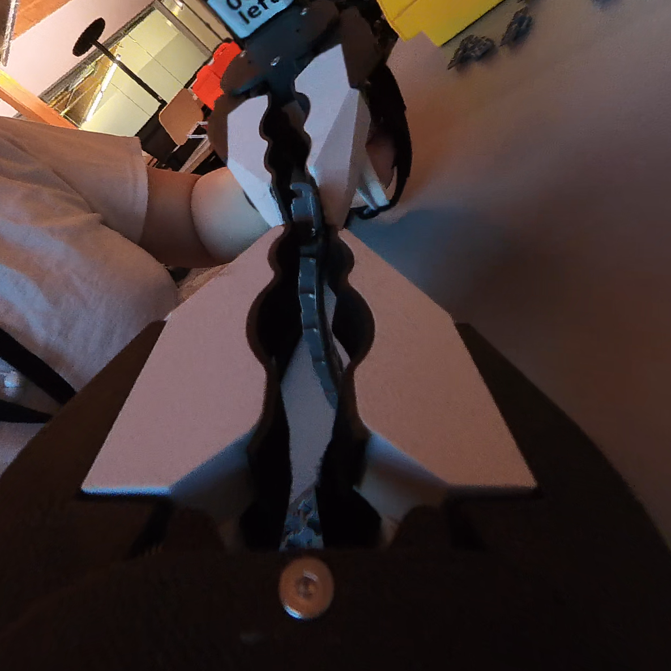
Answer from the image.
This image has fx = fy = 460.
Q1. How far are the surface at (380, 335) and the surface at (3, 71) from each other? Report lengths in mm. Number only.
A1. 5732

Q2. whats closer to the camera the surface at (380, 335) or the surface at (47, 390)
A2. surface at (380, 335)

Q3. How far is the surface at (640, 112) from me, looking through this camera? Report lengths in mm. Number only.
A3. 183

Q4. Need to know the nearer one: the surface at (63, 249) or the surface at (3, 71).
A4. surface at (63, 249)

